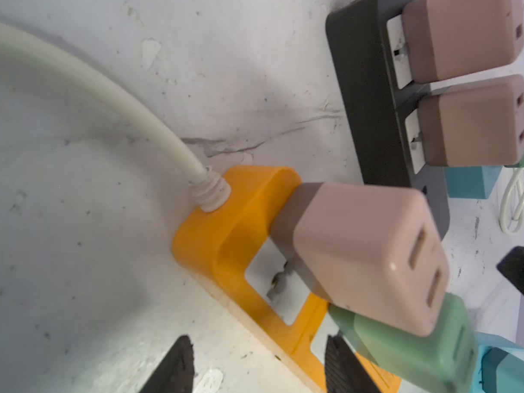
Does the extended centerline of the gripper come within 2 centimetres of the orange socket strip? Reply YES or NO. NO
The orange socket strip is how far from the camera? approx. 9.3 centimetres
